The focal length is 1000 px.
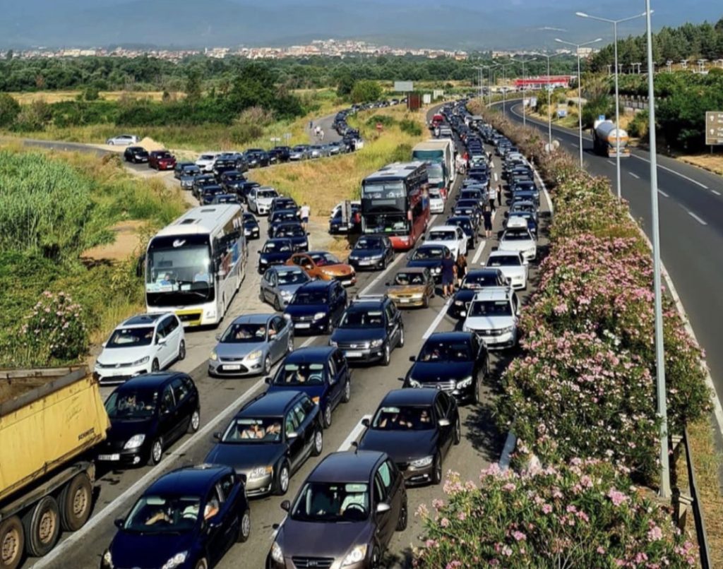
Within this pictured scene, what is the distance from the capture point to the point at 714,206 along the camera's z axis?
5209 cm

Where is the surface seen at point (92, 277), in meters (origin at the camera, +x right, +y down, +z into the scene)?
(-10.03, -0.28, 37.34)

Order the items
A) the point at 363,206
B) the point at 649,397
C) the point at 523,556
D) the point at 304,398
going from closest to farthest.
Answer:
1. the point at 523,556
2. the point at 649,397
3. the point at 304,398
4. the point at 363,206

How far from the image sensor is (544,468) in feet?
38.3

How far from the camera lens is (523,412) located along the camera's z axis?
15617 millimetres

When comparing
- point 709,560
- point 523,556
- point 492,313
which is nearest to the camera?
point 523,556

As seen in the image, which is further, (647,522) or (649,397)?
(649,397)

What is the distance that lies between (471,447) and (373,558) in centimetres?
644

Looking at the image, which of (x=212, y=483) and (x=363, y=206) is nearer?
(x=212, y=483)

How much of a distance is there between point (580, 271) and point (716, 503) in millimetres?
6503

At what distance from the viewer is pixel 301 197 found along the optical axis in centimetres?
6600

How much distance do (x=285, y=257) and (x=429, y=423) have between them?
23.5 metres

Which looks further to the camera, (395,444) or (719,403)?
(719,403)

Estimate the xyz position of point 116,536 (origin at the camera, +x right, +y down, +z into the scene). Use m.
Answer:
(-3.35, 3.44, 13.66)

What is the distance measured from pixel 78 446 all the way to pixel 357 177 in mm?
58744

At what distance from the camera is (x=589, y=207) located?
34.8 meters

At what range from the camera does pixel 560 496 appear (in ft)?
32.5

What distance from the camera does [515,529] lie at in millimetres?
9711

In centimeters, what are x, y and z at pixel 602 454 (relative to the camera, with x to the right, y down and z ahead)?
(359, 254, 1491)

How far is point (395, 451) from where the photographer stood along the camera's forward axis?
16828 mm

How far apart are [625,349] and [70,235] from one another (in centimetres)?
2905

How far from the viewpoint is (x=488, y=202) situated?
51531 mm

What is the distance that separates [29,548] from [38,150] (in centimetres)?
5919
